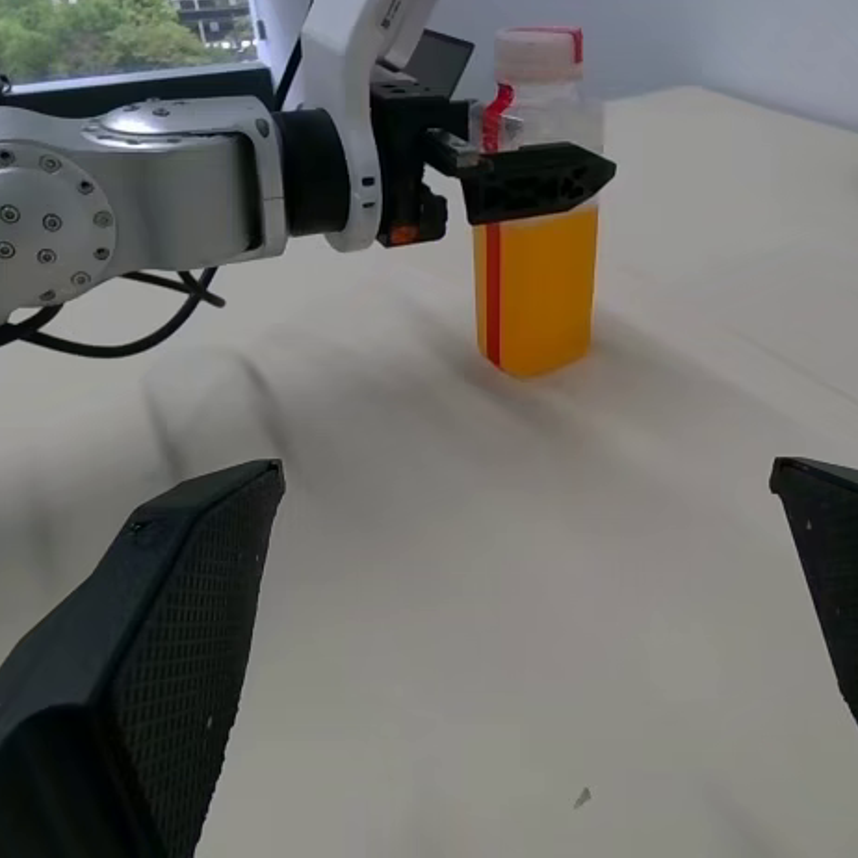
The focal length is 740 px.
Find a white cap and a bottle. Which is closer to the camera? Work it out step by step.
White cap: at (528, 54), depth ~ 31.8 cm
Bottle: at (532, 264), depth ~ 36.2 cm
Comparison: 31.8 < 36.2
Closer to the camera: white cap
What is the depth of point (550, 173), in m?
0.310
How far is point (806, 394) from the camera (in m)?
0.365
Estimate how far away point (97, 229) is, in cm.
25.5
